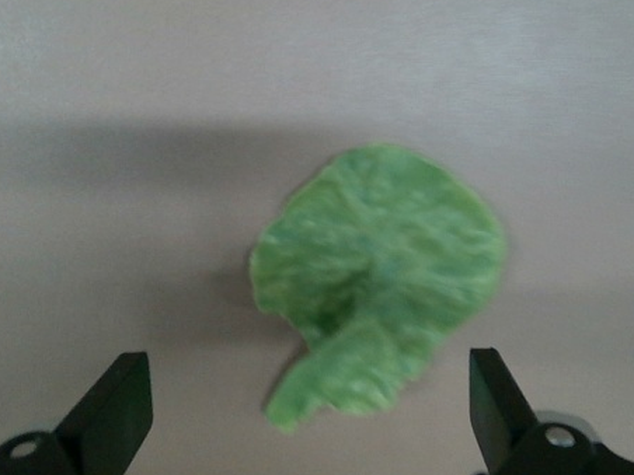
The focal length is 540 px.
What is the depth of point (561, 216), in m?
0.251
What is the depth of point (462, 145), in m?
0.248
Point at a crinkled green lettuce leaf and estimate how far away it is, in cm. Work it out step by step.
Location: (382, 255)
Edges: (276, 220), (429, 358)
Apparent size = sqrt((429 - 276)^2 + (358 - 220)^2) = 206 px
Real size ≈ 9.7 cm
Depth = focal length * real size / apparent size = 540 * 9.7 / 206 = 25.4 cm
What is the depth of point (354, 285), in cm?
24.9
